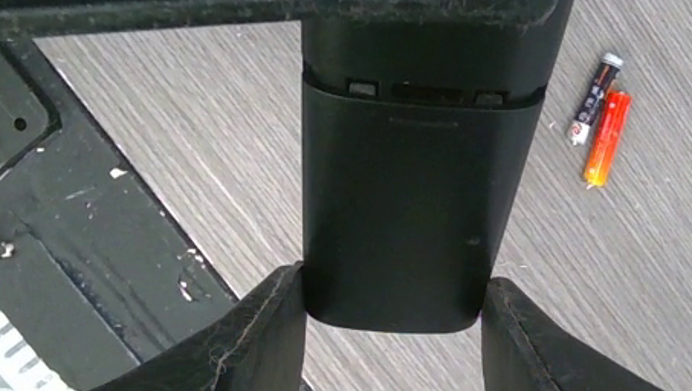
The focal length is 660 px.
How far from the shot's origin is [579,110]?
0.29 metres

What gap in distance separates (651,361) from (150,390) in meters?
0.30

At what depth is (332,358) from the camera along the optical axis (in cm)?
33.6

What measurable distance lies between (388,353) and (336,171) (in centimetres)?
22.9

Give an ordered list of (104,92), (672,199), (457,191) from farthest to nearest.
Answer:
(104,92)
(672,199)
(457,191)

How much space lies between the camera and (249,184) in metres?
0.33

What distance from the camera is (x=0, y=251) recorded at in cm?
34.5

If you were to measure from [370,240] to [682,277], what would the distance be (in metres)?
0.24

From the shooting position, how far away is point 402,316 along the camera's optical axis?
143 mm

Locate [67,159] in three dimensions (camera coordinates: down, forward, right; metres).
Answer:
(-0.017, 0.335, -0.134)

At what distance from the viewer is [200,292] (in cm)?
33.8

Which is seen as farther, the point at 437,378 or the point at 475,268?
the point at 437,378

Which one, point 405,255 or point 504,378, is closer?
point 504,378

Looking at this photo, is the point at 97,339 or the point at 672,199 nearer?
the point at 672,199

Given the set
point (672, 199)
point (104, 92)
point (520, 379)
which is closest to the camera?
point (520, 379)

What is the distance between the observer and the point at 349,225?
0.13 meters

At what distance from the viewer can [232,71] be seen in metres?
0.32

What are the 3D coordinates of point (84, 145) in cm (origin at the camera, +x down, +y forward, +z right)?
(-2.4, 33.3, -12.5)

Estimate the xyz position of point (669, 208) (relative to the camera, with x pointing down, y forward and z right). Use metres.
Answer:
(0.006, 0.301, 0.154)

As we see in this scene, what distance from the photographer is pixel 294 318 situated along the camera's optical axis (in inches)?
5.12

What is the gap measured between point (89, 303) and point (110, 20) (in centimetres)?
29.8

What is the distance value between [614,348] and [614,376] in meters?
0.26

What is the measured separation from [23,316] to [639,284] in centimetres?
31.0
